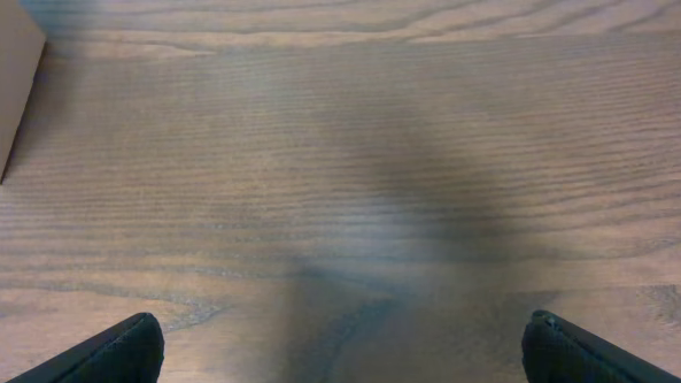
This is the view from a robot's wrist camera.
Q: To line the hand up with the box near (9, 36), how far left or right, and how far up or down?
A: 220 millimeters to the left, 71 millimeters up.
